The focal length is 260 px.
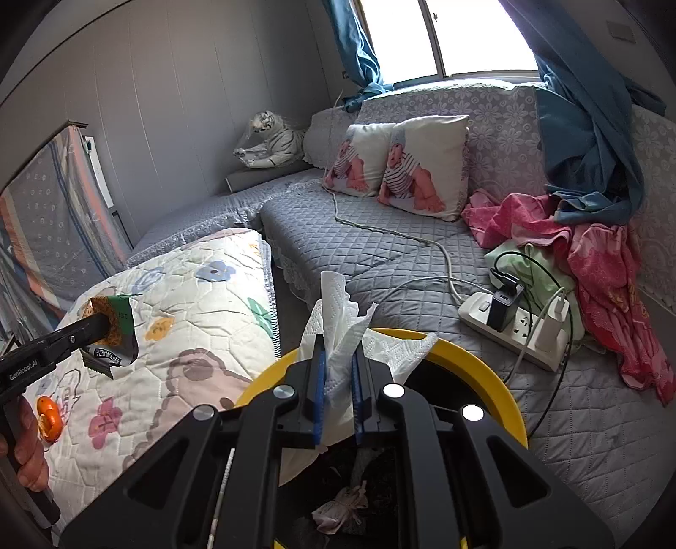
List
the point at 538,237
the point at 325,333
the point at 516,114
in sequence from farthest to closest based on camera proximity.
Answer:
the point at 516,114 → the point at 538,237 → the point at 325,333

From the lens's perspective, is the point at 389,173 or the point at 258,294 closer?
the point at 258,294

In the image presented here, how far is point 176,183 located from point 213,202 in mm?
588

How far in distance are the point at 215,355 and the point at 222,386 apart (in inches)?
1.83

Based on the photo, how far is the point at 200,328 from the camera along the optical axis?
1.040 feet

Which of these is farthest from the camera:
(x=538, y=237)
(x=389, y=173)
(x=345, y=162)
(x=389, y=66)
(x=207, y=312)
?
(x=389, y=66)

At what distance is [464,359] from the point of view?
22.9cm

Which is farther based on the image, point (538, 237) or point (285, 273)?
point (285, 273)

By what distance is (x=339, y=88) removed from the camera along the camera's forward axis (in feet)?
6.290

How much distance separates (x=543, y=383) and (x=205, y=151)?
2522 mm

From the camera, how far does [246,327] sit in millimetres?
359

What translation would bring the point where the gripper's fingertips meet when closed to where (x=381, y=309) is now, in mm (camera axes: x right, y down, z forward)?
(81, 29, 353)

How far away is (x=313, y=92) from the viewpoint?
6.715 ft

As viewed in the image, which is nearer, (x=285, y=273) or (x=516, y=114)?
(x=516, y=114)

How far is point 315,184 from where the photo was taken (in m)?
1.457

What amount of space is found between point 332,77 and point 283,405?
2623 mm

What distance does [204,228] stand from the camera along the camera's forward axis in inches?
51.69

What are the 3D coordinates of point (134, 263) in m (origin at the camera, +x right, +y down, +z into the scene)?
(-1.197, -0.065, 1.186)

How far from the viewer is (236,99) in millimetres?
1796

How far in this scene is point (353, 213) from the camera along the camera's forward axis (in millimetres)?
937

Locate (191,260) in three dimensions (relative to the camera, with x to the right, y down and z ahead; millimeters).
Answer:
(-322, -32, 507)

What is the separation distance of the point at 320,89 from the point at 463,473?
2743mm

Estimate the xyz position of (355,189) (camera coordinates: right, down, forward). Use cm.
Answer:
(7.9, -37.9, 111.6)

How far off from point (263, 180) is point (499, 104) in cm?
175.5

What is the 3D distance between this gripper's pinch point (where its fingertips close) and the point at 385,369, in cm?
3.9

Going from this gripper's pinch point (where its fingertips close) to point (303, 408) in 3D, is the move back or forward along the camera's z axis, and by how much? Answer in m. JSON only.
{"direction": "back", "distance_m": 0.056}

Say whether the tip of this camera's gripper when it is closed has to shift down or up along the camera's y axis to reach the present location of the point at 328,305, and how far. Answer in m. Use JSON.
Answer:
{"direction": "up", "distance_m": 0.023}
